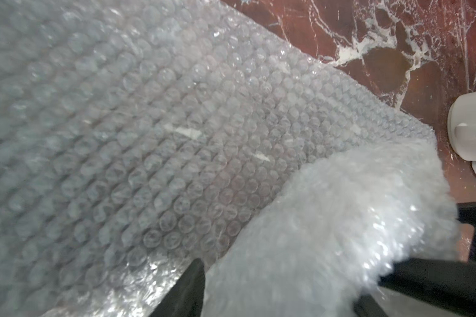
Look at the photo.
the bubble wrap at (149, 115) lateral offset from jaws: left 0.066 m
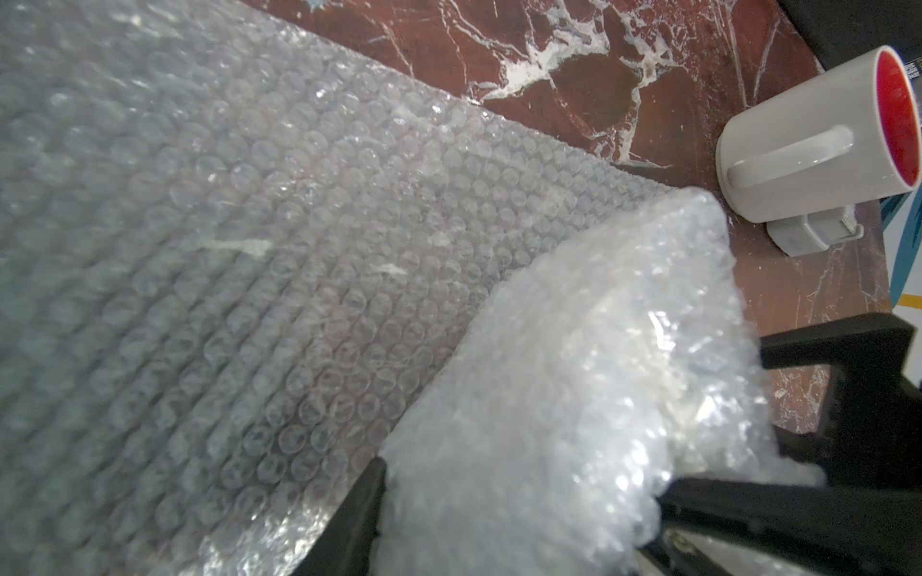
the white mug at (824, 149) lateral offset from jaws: right 0.211 m
